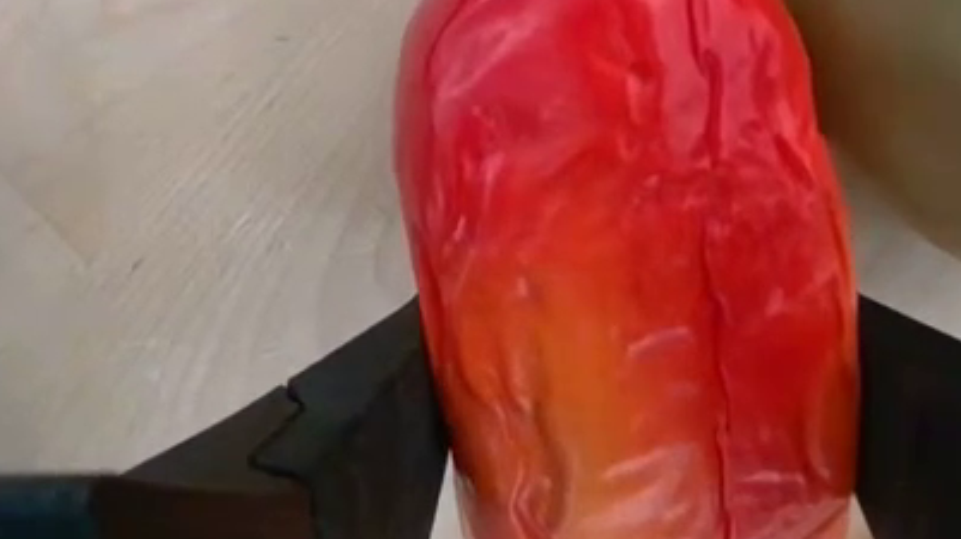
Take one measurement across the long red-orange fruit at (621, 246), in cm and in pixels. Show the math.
True span ≈ 4.6 cm
Opposite edges: (417, 282), (845, 207)
Span in the image = √((845 − 417)² + (282 − 207)²) = 435 px
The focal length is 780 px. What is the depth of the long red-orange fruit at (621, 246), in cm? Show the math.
Distance = focal length × true span / span in the image = 780 × 4.6 / 435 = 8.2 cm
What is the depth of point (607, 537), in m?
0.080
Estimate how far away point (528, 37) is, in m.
0.071
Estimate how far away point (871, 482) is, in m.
0.088
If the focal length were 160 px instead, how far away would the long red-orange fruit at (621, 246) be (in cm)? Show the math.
Distance = focal length × true span / span in the image = 160 × 4.6 / 435 = 1.7 cm
